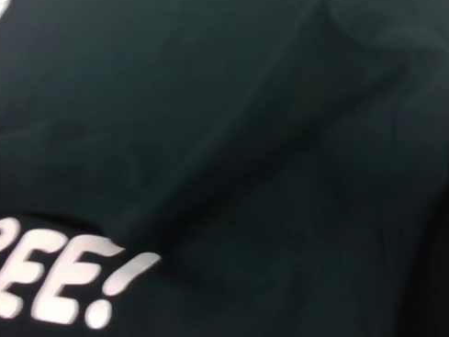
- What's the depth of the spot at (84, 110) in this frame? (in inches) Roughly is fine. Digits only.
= 18
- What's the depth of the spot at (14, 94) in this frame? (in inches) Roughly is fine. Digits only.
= 20
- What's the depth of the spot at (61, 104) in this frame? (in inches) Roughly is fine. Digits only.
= 18
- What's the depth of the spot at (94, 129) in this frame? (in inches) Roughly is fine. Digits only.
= 17
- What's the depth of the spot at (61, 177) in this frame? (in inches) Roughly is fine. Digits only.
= 16
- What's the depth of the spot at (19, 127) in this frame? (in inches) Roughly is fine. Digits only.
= 19
